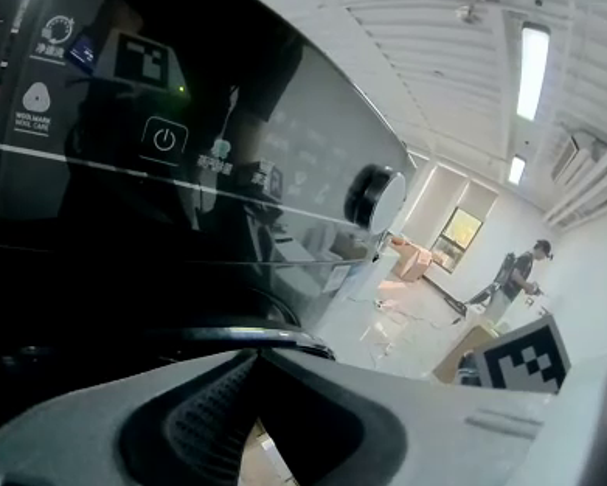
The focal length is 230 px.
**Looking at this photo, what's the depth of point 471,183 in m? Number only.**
5.10

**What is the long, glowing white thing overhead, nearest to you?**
A ceiling light.

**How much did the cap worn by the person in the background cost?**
I can't tell from the photo.

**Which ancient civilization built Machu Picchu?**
The Inca.

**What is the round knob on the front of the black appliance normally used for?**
Selecting a setting or program.

